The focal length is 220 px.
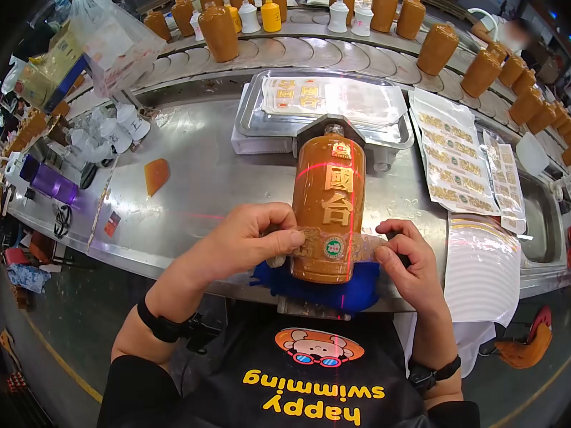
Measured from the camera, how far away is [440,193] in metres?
0.33

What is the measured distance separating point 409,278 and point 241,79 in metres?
0.53

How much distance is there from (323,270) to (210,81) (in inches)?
19.45

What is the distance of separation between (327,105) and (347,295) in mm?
313

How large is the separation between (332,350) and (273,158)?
0.33m

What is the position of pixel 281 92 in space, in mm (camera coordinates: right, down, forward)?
(-9, -232, 374)

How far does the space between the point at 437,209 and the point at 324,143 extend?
0.26 meters

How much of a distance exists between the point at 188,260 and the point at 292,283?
0.484 feet

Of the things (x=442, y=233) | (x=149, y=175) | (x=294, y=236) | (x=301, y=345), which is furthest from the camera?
(x=149, y=175)

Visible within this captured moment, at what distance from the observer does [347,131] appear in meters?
0.27

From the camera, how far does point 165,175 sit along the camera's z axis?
1.299 feet

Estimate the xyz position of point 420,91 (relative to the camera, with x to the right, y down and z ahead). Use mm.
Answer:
(315, -295, 387)

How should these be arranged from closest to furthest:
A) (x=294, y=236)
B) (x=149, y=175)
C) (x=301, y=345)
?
(x=294, y=236), (x=301, y=345), (x=149, y=175)

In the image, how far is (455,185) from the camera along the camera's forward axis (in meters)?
0.34

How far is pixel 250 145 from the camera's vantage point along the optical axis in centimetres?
37.3

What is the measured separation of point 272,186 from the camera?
37.2 centimetres

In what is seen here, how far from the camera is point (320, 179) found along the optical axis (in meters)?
0.22

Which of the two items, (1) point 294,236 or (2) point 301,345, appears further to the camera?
(2) point 301,345

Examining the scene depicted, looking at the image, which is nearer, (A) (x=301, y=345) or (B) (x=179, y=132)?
(A) (x=301, y=345)

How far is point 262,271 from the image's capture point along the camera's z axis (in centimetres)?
30.7

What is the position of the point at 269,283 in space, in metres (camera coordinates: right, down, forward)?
(-0.023, 0.097, 0.294)

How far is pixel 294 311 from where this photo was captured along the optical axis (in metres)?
0.29
